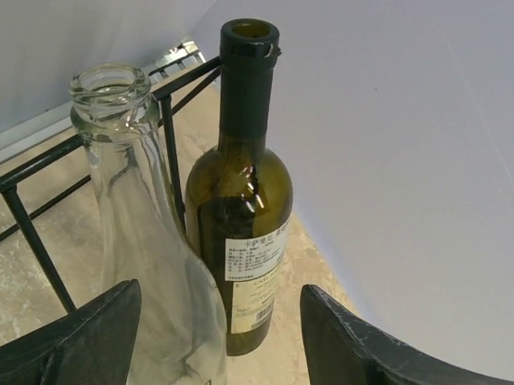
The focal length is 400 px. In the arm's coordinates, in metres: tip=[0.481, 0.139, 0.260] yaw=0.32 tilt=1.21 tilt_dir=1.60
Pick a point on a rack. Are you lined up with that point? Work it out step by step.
Rack: pixel (4, 186)
Spot straight below the gripper: (56, 316)
Error right in the picture ~ -0.072 m
Error up in the picture ~ 0.035 m
Picture right, in the arm's axes = (cos(yaw), sin(yaw)) = (cos(0.32), sin(0.32)) = (0.949, 0.315)
Picture up, in the arm's axes = (-sin(yaw), cos(yaw)) = (-0.315, 0.949)
Move = error right * picture right + error up * picture up = -0.072 * (0.949, 0.315) + 0.035 * (-0.315, 0.949) = (-0.079, 0.011) m
Target = tip + move = (0.481, 0.139) + (-0.079, 0.011) = (0.402, 0.150) m
Distance to move = sqrt((-0.079)**2 + 0.011**2) = 0.080 m
Lined up (within 0.02 m)? 0.080 >= 0.02, so no
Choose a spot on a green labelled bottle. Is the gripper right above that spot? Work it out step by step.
Green labelled bottle: pixel (238, 187)
Spot straight below the gripper: (56, 316)
Error right in the picture ~ 0.057 m
Error up in the picture ~ 0.073 m
Picture right, in the arm's axes = (cos(yaw), sin(yaw)) = (cos(0.32), sin(0.32)) = (0.949, 0.315)
Picture up, in the arm's axes = (-sin(yaw), cos(yaw)) = (-0.315, 0.949)
Move = error right * picture right + error up * picture up = 0.057 * (0.949, 0.315) + 0.073 * (-0.315, 0.949) = (0.031, 0.087) m
Target = tip + move = (0.481, 0.139) + (0.031, 0.087) = (0.512, 0.226) m
Distance to move = sqrt(0.031**2 + 0.087**2) = 0.092 m
Lined up (within 0.02 m)? 0.092 >= 0.02, so no
